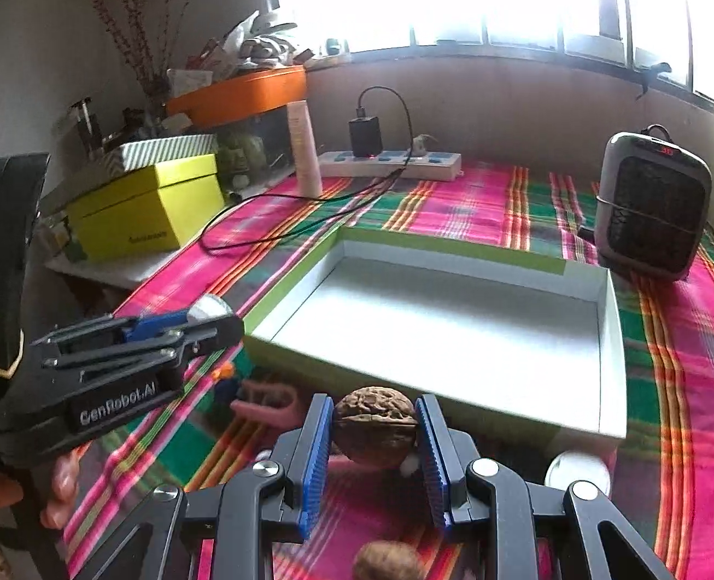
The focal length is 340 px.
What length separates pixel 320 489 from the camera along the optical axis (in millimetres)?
81

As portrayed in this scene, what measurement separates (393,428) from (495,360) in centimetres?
12.8

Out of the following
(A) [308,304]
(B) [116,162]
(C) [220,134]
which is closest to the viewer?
(A) [308,304]

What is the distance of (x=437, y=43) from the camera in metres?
0.49

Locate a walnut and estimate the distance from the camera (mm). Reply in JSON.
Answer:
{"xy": [376, 426], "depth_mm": 103}

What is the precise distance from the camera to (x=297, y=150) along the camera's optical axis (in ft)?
1.45

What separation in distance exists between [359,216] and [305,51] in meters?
0.43

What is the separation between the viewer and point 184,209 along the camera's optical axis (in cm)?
44.1

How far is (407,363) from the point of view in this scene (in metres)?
0.21

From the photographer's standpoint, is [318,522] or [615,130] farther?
[615,130]

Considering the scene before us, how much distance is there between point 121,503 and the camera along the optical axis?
0.493 ft

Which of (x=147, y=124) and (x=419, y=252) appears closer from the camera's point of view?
(x=419, y=252)

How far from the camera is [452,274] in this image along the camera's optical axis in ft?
0.92

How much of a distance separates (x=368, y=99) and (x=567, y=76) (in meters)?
0.39

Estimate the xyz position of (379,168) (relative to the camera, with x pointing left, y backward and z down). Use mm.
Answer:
(-34, -503, -190)

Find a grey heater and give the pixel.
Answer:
(652,208)

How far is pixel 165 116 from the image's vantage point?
574mm

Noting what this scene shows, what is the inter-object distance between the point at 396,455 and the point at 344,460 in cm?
6.2

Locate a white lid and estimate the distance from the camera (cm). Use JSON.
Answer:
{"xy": [578, 470], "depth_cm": 11.0}

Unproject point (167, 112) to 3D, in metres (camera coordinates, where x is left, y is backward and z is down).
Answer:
(0.406, -0.565, -0.387)
